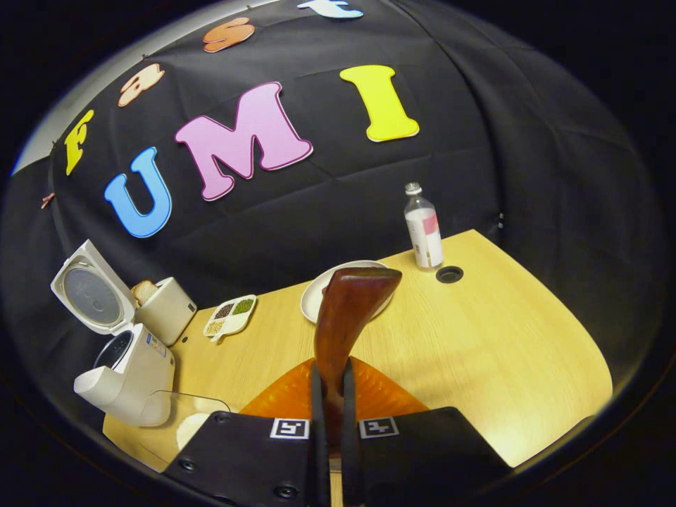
distance camera to the white round plate near (312,295) = 48.8 cm.
the spoon near (347,317) depth estimate = 9.3 cm.
est. distance the white round plate near (312,295) to the spoon near (347,317) = 40.6 cm.
